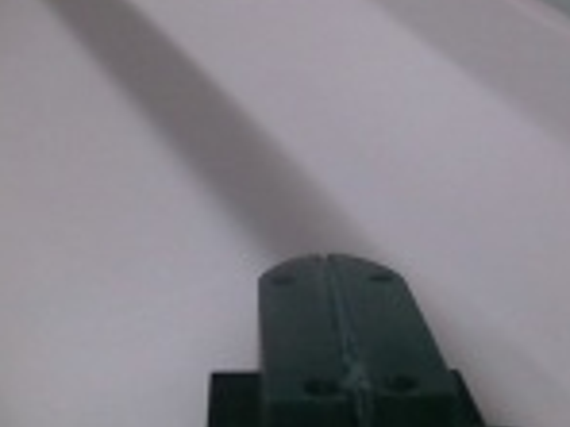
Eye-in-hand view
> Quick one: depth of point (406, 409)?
About 2.9 inches.
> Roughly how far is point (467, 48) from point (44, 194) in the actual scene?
About 2.9 inches.
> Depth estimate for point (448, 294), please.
About 4.0 inches.
